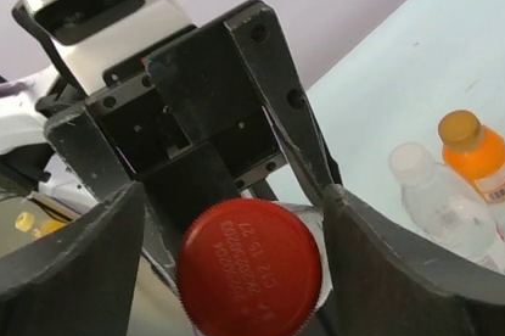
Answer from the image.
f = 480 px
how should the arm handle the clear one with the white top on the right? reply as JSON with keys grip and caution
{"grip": "close gently around the body", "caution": "avoid squeezing hard or knocking its neighbour"}
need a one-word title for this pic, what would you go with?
Bottles
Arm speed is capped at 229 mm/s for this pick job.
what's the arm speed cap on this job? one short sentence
The arm speed is capped at 229 mm/s.
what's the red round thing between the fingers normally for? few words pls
sealing a bottle
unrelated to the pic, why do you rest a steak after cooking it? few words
so it keeps its juices
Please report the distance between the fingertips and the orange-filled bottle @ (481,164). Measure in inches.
16.5 inches
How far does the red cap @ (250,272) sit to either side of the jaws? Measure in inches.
Right: 0.2 inches
